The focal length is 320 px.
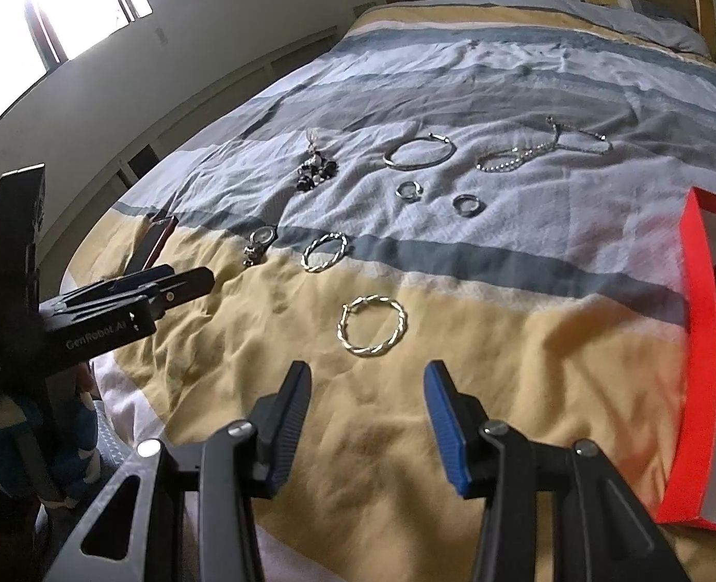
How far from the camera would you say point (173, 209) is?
16.27 inches

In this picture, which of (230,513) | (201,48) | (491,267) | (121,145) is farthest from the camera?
(201,48)

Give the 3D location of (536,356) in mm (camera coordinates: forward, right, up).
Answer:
(130, 83, -31)

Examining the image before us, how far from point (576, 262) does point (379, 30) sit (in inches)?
51.11

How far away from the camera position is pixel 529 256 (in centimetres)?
16.8

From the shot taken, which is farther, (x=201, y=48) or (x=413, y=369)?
(x=201, y=48)

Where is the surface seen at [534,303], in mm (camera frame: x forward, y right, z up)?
(150, 94, -7)

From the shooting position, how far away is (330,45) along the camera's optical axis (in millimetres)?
1614

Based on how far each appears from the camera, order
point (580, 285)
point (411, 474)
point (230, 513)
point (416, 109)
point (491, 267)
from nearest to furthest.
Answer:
point (230, 513)
point (411, 474)
point (580, 285)
point (491, 267)
point (416, 109)

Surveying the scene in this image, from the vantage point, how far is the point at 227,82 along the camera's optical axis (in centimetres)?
120.6

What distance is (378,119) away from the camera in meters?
0.364

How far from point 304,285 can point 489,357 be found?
131 mm

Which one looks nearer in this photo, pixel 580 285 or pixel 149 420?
pixel 580 285

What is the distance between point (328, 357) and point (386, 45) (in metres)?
1.034

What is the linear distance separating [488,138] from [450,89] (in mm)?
180

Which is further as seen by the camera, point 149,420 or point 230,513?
point 149,420

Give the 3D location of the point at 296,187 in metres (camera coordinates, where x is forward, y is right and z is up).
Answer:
(0.306, -0.062, 0.105)

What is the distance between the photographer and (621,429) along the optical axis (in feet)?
0.308

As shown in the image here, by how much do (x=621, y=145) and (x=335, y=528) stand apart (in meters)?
0.372

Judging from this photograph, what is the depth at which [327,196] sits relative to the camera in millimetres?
278

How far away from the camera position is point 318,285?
21.4cm

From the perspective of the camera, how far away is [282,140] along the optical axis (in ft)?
1.367

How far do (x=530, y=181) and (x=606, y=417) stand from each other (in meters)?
0.180
